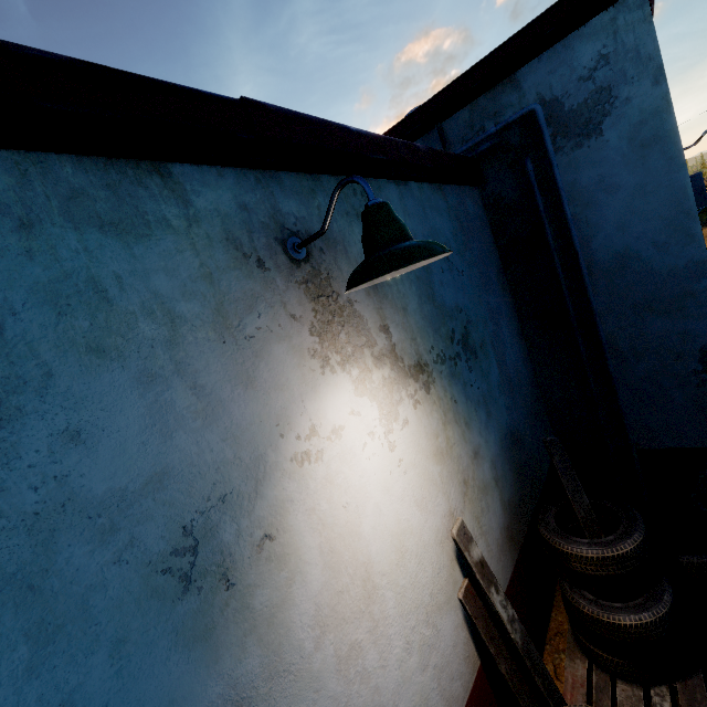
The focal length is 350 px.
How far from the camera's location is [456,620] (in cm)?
216

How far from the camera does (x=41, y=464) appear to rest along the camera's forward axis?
94 centimetres

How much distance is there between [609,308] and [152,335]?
402 cm

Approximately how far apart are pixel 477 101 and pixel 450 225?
1.61 m

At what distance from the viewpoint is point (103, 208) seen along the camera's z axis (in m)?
1.16

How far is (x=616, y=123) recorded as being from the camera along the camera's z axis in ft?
10.1

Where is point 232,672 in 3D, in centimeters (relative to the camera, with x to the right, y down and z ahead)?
(-41, 107, 119)

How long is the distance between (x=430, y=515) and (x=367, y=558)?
0.59 metres

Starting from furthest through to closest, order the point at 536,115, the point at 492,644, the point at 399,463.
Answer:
the point at 536,115, the point at 492,644, the point at 399,463

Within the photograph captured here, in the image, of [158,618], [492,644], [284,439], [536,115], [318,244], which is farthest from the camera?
[536,115]

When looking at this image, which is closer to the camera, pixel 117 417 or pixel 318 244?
pixel 117 417

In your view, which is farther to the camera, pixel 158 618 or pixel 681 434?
pixel 681 434

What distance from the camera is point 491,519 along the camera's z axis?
2719 millimetres

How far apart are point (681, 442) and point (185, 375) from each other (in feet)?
15.0

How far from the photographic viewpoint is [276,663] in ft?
4.29

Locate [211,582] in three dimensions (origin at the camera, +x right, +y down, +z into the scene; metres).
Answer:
(-0.48, 0.78, 1.20)

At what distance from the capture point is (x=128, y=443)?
3.59 feet

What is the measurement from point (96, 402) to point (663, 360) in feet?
14.6

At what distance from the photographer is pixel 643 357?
3506 mm

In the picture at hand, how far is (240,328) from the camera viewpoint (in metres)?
1.45

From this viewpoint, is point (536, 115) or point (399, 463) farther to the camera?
point (536, 115)

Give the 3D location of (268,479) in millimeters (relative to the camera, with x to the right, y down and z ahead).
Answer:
(-339, 508, 1419)

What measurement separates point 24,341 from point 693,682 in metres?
4.09
